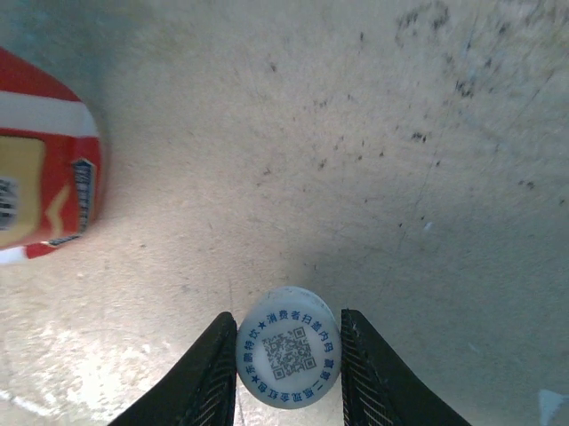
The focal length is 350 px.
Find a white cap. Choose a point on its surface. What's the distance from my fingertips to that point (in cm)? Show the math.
Where the fingertips would meet: at (290, 329), depth ≈ 9.6 cm
White cap: at (289, 349), depth ≈ 9.1 cm
Ahead = object depth - fingertip depth = 9.1 - 9.6 = -0.5 cm
Right of the fingertips ≈ 0.0 cm
Down from the fingertips ≈ 0.4 cm
Distance = sqrt(ahead^2 + right^2 + down^2) = sqrt((-0.5)^2 + 0.0^2 + 0.4^2) = 0.6 cm
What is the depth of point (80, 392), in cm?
12.6
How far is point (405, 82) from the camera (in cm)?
13.3
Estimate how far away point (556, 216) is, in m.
0.13
